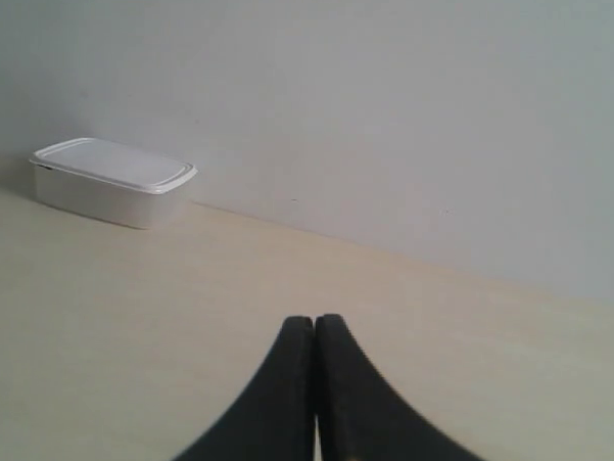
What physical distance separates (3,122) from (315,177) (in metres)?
0.467

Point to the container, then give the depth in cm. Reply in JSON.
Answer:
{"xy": [114, 182], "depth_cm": 61.0}

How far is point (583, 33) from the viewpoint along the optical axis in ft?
1.851

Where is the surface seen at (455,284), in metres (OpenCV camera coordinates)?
(0.196, 0.071, 0.671)

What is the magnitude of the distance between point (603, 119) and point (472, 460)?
2.131 feet

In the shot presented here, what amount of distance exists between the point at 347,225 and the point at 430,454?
0.650m

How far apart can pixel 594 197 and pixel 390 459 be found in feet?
2.227

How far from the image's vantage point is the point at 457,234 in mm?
692

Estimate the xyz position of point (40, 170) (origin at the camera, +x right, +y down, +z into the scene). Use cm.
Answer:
(-32.5, -7.4, 61.7)

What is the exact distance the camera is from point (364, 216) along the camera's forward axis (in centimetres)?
70.4

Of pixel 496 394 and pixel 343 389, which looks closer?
pixel 343 389

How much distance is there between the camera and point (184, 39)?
64.3 cm

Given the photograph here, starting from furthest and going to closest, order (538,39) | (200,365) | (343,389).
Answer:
1. (538,39)
2. (200,365)
3. (343,389)

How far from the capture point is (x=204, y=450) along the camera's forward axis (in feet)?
0.223

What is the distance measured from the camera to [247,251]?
63.7cm

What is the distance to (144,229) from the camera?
63.4 centimetres

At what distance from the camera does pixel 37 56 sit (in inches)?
27.08

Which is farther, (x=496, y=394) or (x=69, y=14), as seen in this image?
(x=69, y=14)
